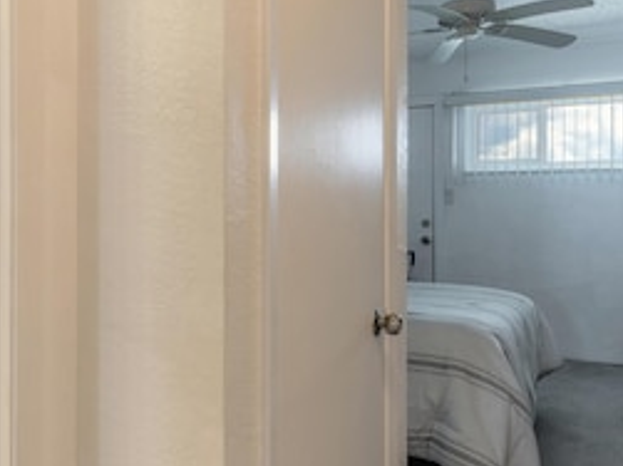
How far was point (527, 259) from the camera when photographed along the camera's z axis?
6.06 m

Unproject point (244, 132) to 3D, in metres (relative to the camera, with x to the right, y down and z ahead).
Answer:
(-0.11, -0.15, 1.09)

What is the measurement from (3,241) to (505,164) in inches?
217

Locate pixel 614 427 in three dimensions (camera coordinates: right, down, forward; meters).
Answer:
(1.58, 1.04, 4.24)

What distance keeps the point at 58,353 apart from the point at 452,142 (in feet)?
17.9

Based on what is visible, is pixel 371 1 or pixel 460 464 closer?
pixel 371 1

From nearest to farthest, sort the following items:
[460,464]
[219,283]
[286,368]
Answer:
[219,283] → [286,368] → [460,464]

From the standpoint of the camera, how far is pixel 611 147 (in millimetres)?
5846

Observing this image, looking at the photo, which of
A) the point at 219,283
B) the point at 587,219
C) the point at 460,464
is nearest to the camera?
the point at 219,283

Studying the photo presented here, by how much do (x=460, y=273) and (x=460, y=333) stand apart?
314 centimetres

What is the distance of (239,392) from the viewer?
110 cm

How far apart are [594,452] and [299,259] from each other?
3.02m

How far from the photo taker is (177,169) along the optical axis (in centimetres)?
108

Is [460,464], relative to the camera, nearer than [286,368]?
No

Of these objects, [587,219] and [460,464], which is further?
[587,219]

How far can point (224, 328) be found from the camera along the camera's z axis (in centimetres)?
106

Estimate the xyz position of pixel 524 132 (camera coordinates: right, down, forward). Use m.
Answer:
(1.65, -0.81, 6.09)

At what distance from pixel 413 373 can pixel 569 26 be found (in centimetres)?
323

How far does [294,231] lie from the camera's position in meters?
1.29

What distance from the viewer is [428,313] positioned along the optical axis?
3.45 m

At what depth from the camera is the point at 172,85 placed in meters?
1.08

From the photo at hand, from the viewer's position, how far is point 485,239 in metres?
6.18

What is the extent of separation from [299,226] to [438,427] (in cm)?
203
